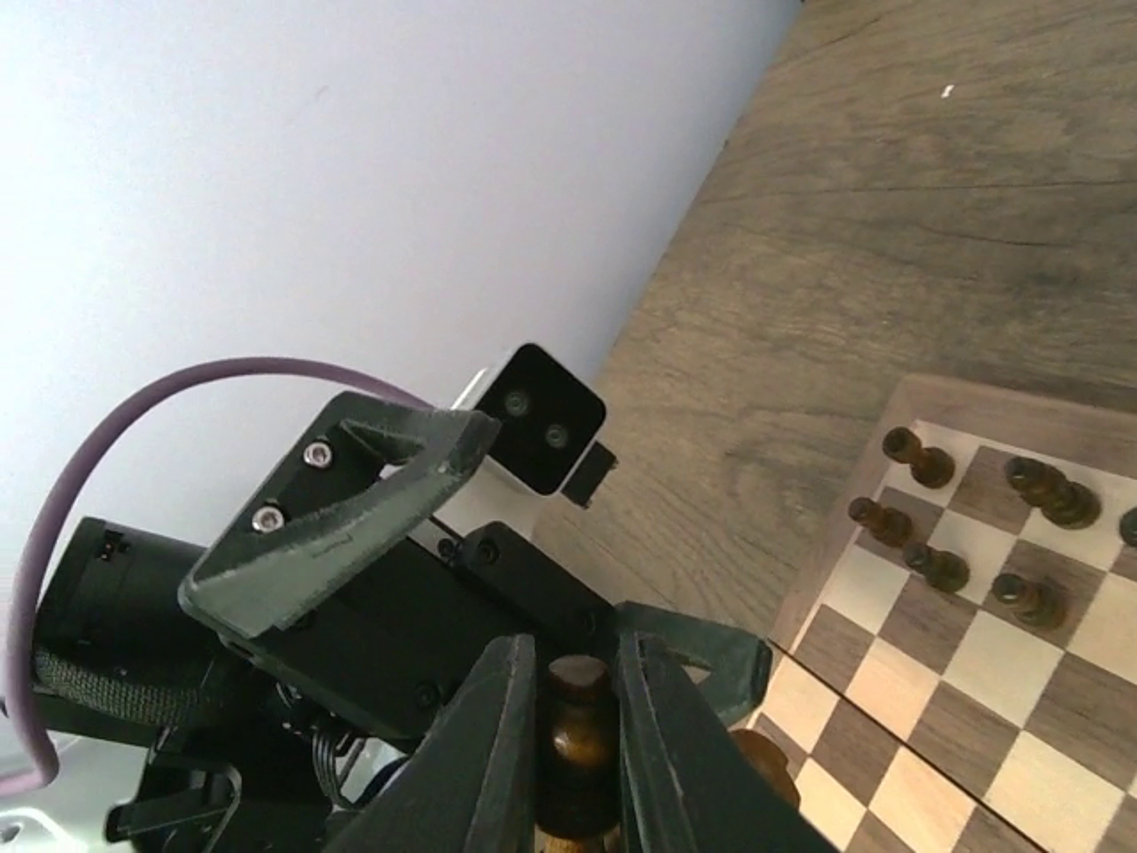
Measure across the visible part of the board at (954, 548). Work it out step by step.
Actual span ≈ 16.2 cm
Opposite edges: (954, 382), (954, 788)
Apparent span = 788 − 382 = 406 px
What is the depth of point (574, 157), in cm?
62.6
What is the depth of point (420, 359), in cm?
62.0
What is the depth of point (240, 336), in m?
0.56
